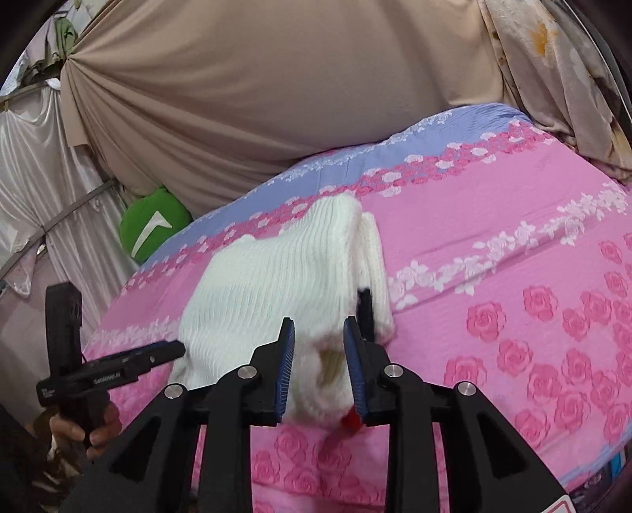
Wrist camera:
What's the distance between the spot at pixel (x=348, y=433) and the spot at pixel (x=268, y=445), in centimetres? Round it.
Answer: Approx. 7 centimeters.
What's the distance between the spot at pixel (x=359, y=453) and the spot at pixel (x=348, y=76), in centimetres? Round it.
Answer: Approx. 72 centimeters.
What's the distance between the spot at pixel (x=407, y=113) and the spot at pixel (x=207, y=144), in centimetres? Round it.
Answer: Approx. 63 centimeters.
How far off is the spot at pixel (x=207, y=144) from whoever took this picture, in centimetres? Round it.
Answer: Approx. 69 centimeters.
How far away from the viewer does the spot at pixel (x=409, y=434) sit, in centimetres? Round it.
Answer: Approx. 5 centimeters.
Let me know whether the spot at pixel (x=407, y=113) is farther from the camera than 100 centimeters. Answer yes or no.
Answer: No.
I need to know which is nearer the camera, the spot at pixel (x=348, y=76) or the spot at pixel (x=359, y=453).
Answer: The spot at pixel (x=359, y=453).
